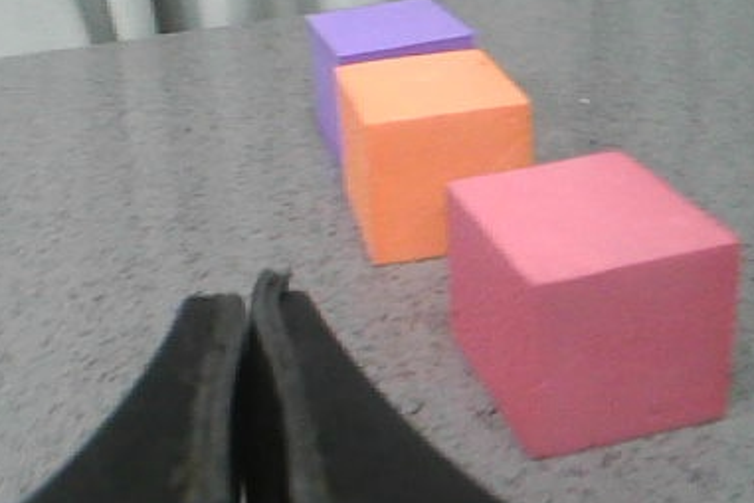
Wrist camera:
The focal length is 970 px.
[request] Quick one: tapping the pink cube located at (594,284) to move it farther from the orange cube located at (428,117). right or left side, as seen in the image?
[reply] left
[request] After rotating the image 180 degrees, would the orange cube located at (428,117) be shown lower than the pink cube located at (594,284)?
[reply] yes
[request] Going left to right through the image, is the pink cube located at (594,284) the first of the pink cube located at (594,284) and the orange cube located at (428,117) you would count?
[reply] no
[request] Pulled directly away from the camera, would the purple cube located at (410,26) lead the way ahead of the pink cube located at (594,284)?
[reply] yes
